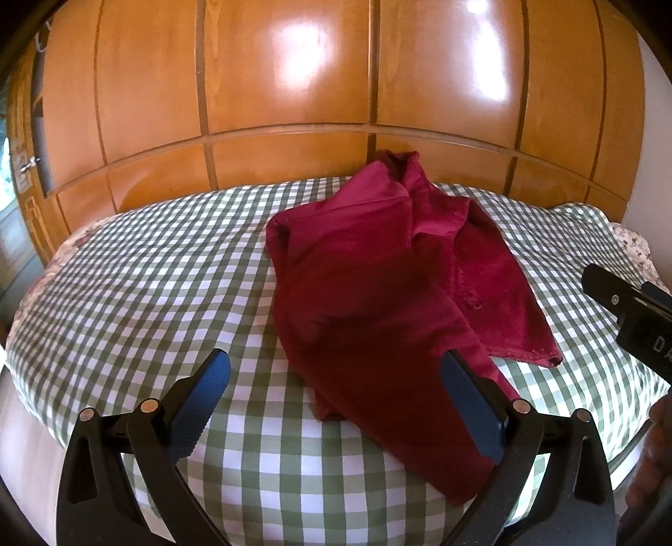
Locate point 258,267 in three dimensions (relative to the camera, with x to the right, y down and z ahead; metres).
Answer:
(-0.103, -0.019, 0.333)

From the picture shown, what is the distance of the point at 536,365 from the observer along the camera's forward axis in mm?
205

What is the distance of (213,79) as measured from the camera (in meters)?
0.416

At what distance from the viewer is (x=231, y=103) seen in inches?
18.46

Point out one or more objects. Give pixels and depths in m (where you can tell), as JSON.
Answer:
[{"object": "checked bedspread", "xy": [147, 273], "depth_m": 0.329}, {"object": "crumpled red garment", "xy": [378, 294]}]

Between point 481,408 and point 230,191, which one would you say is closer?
point 481,408

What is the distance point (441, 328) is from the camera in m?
0.213

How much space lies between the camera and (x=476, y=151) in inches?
21.90

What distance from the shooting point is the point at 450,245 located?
31.4 cm

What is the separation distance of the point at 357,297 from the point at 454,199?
1.013ft

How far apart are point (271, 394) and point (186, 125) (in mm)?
655

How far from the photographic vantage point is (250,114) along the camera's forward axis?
49.7 cm

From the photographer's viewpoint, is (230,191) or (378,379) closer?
(378,379)

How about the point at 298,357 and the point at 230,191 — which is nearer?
the point at 298,357

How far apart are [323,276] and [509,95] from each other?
0.703 meters

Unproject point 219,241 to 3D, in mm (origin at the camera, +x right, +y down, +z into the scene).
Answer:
(-191, -66, 387)

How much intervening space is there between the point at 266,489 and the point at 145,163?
31.35 inches

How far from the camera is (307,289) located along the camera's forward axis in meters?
0.262
